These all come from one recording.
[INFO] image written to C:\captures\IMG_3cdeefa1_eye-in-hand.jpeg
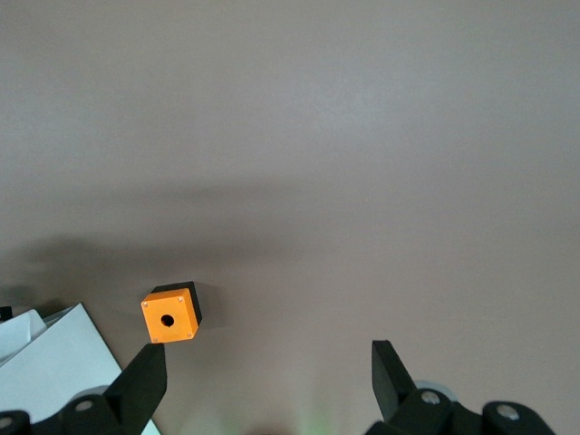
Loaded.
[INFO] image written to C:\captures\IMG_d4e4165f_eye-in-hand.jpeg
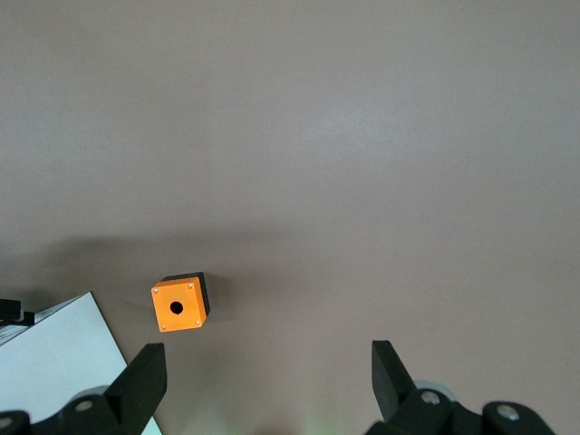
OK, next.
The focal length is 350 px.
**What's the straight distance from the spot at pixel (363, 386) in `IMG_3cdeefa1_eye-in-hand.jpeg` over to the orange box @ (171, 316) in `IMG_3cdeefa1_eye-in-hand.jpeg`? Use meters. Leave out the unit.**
0.388

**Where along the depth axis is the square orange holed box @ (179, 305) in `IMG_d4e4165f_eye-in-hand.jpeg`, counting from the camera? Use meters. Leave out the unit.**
0.585

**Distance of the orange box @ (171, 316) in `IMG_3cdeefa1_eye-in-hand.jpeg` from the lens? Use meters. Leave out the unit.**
0.584

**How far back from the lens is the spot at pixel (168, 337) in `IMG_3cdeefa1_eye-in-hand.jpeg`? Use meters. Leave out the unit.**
0.580

